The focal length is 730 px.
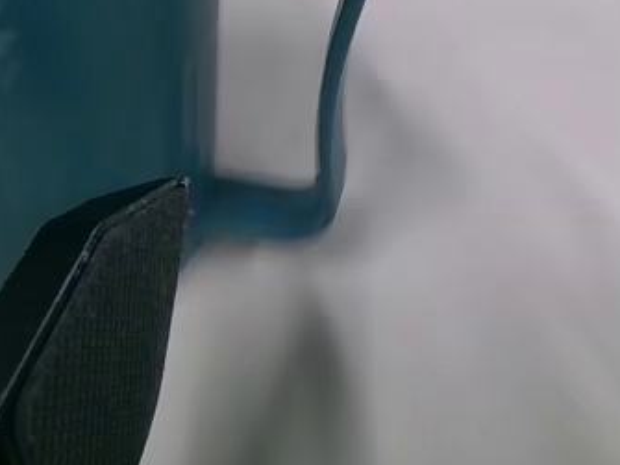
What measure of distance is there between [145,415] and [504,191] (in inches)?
4.73

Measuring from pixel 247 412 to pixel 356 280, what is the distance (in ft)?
0.123

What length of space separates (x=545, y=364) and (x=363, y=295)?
0.130 ft

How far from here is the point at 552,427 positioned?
140 millimetres

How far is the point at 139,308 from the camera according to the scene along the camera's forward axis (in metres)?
0.084

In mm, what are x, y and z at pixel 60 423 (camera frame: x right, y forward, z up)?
(-22, 67, -16)

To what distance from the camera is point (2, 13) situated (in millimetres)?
93

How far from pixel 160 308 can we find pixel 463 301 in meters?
0.084

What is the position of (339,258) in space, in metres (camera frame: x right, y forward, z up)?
(0.007, 0.162, -0.005)

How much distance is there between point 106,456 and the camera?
0.247 ft

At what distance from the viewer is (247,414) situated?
137mm

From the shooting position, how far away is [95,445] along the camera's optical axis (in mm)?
73

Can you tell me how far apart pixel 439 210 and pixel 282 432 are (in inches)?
2.62

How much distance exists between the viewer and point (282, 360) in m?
0.145

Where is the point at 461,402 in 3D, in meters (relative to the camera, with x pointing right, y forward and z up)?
(0.029, 0.142, -0.033)

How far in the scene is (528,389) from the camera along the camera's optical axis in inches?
5.70

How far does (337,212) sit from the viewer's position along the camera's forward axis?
17.0 centimetres

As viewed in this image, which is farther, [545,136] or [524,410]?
[545,136]

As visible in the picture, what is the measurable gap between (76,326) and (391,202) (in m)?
0.113
